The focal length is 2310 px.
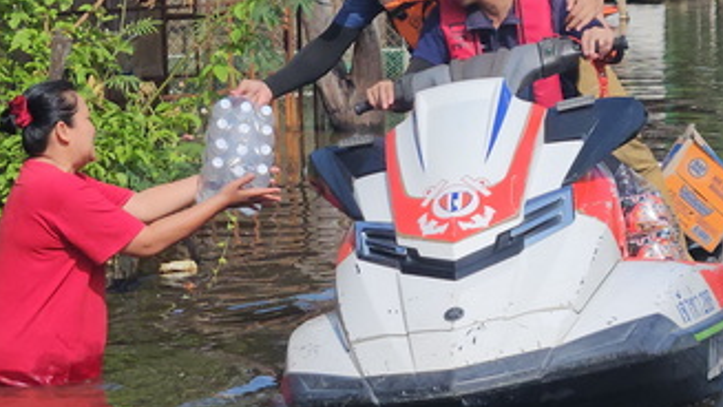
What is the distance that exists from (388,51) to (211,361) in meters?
14.7

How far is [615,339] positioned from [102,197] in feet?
7.38

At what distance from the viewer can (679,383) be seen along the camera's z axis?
8.20 meters

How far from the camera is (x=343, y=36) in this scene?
9728 mm

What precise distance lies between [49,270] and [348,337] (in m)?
1.62

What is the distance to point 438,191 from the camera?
26.7 feet

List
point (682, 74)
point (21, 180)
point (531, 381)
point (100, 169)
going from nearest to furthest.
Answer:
point (531, 381) → point (21, 180) → point (100, 169) → point (682, 74)

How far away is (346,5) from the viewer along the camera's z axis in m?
9.90

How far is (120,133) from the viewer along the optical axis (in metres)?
12.1

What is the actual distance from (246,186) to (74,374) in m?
1.40

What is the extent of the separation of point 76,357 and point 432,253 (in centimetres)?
205

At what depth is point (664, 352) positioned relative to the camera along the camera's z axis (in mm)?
7909

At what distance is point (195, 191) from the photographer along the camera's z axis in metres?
9.17

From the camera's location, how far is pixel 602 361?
25.4 ft

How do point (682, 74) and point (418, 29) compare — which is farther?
point (682, 74)

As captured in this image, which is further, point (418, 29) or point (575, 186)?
point (418, 29)

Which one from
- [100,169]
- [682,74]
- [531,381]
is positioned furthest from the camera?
[682,74]

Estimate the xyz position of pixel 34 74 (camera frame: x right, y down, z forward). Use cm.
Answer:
(-175, -69, 1227)

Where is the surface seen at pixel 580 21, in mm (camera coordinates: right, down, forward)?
(853, -713, 9145)

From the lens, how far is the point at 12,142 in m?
11.8

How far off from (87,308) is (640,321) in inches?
101

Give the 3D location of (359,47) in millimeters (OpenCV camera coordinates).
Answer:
(-22, -1382, 20563)
